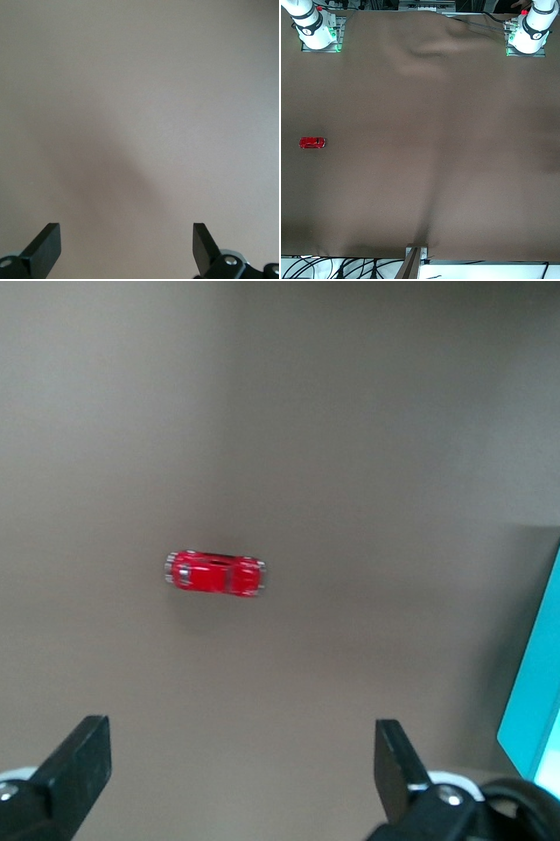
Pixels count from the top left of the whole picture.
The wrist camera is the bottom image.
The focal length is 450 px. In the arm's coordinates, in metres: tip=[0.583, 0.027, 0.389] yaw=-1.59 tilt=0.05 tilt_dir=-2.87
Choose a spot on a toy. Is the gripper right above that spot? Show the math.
Toy: at (214, 574)
Going straight down, the gripper lands at: (259, 560)
Offset right in the picture: about -0.048 m
Offset up in the picture: about -0.009 m
Picture right, in the arm's axes = (cos(yaw), sin(yaw)) = (cos(-1.59), sin(-1.59)) = (-0.019, -1.000)
Picture up, in the arm's axes = (-sin(yaw), cos(yaw)) = (1.000, -0.019)
Move = offset right * picture right + offset up * picture up = -0.048 * (-0.019, -1.000) + (-0.009) * (1.000, -0.019) = (-0.008, 0.048) m
New position = tip + move = (0.583, 0.027) + (-0.008, 0.048) = (0.575, 0.075) m
Length of the move = sqrt((-0.008)^2 + 0.048^2) = 0.049 m
Lined up (within 0.02 m)? 0.049 >= 0.02, so no
